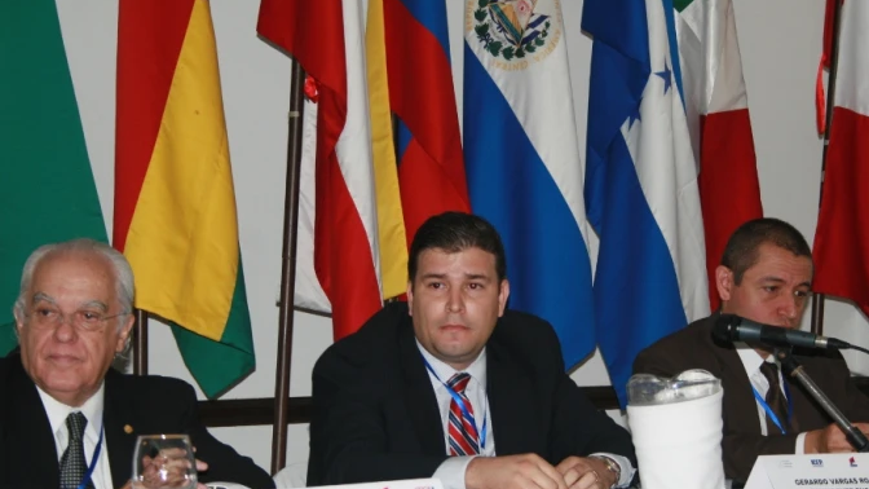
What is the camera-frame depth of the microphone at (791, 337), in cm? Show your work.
Edge pixels: (712, 333), (849, 343)
Physical span parallel to the image plane ≈ 27.0 cm
Span in the image = √((849 - 712)² + (343 - 333)²) = 137 px
Focal length ≈ 1180 px
Depth = focal length × physical span / span in the image = 1180 × 27.0 / 137 = 232.6 cm
